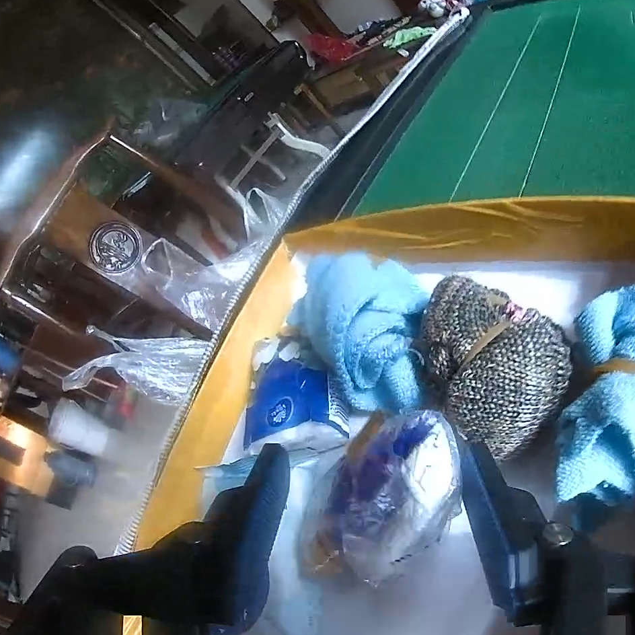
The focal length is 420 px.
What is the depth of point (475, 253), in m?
0.177
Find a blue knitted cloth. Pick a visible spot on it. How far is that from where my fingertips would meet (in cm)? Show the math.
Where the fingertips would meet: pixel (373, 465), depth: about 12.9 cm
Blue knitted cloth: pixel (360, 312), depth: about 15.8 cm
Forward = object depth - fingertip depth = 15.8 - 12.9 = 2.9 cm
Right of the fingertips: about -0.4 cm
Down from the fingertips: about -5.1 cm
Distance = sqrt(forward^2 + right^2 + down^2) = sqrt(2.9^2 + (-0.4)^2 + (-5.1)^2) = 5.9 cm
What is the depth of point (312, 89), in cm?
217.6
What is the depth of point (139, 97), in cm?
226.7
